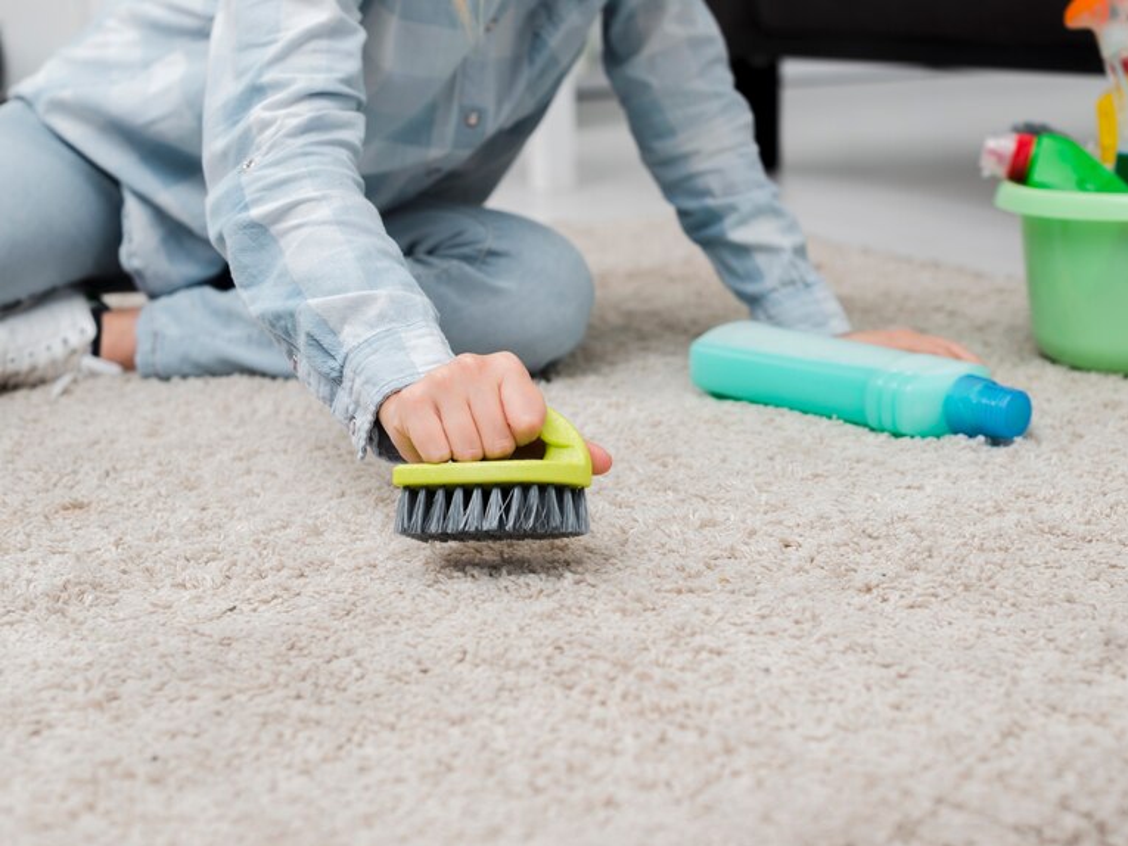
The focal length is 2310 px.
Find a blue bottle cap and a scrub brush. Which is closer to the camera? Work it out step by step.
Blue bottle cap: at (987, 408), depth ≈ 169.0 cm
Scrub brush: at (500, 494), depth ≈ 137.9 cm
Compare the depths: 137.9 < 169.0
Answer: scrub brush
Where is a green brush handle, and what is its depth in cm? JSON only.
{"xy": [512, 472], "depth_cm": 136.2}
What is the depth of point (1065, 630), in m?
1.37
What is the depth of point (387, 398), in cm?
145.1
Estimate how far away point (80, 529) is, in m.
1.57
